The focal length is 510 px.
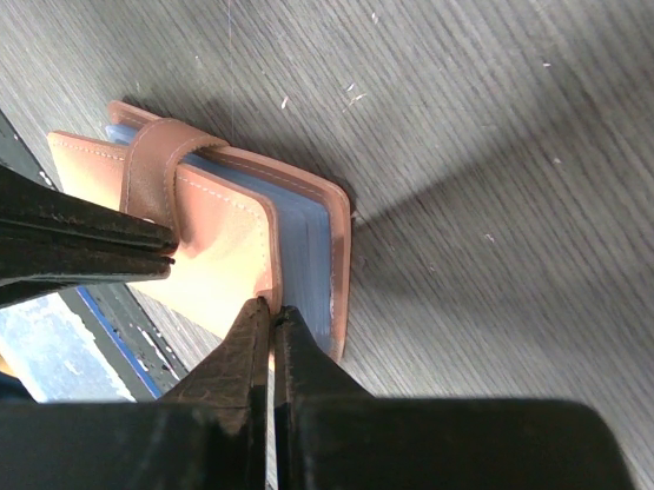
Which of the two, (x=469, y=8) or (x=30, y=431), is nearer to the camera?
(x=30, y=431)

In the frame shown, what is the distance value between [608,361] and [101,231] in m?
0.12

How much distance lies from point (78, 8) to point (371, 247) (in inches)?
5.09

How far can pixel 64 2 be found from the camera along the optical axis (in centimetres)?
17.1

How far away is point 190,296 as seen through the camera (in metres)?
0.16

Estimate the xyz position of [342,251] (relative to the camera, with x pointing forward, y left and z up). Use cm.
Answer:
(14.0, -0.4, -0.2)

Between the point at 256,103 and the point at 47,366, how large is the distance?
18.78 inches

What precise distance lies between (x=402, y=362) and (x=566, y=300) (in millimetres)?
57

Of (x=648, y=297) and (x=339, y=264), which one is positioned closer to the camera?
(x=648, y=297)

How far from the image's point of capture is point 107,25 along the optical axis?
16.2cm

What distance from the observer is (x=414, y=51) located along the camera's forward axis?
10.5cm

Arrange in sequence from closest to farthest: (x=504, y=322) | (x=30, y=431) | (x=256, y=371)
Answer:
(x=30, y=431)
(x=256, y=371)
(x=504, y=322)

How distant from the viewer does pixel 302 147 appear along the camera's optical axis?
0.450ft

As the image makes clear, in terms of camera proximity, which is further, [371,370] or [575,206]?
[371,370]

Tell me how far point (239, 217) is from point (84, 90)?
111mm

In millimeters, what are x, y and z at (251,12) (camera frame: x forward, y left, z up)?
(124, 19, 57)

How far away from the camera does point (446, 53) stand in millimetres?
101

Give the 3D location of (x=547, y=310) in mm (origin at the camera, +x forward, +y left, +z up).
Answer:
(117, -49, -15)

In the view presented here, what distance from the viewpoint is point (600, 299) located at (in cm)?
10.8

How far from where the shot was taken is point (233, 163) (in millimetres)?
146

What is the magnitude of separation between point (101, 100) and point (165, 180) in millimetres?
72

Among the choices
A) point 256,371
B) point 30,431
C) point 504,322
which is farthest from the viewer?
point 504,322

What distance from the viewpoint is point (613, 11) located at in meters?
0.08
